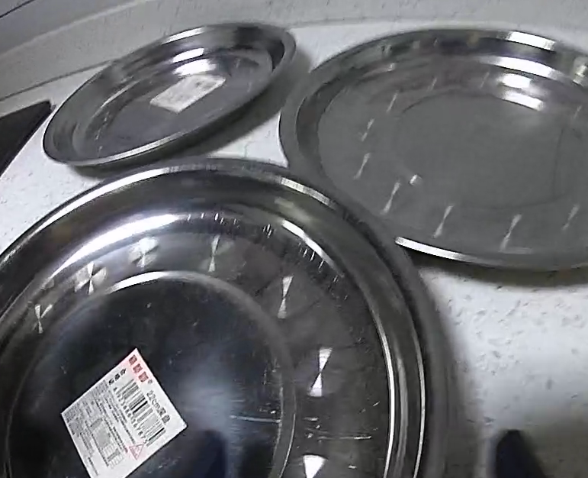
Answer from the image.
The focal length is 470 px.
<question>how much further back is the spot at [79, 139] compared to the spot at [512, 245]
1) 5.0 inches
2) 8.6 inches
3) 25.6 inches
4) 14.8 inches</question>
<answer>1) 5.0 inches</answer>
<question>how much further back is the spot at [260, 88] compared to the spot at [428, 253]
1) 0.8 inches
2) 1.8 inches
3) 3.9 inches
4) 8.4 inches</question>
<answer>3) 3.9 inches</answer>
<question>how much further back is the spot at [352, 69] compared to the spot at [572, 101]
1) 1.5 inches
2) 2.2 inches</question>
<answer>1) 1.5 inches</answer>
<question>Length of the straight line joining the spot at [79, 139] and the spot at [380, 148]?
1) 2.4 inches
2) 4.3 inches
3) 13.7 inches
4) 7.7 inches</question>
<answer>4) 7.7 inches</answer>
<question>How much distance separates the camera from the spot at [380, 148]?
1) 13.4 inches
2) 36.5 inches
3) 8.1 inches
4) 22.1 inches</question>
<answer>3) 8.1 inches</answer>
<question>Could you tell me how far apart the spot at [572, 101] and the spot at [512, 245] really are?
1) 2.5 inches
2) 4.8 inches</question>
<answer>2) 4.8 inches</answer>
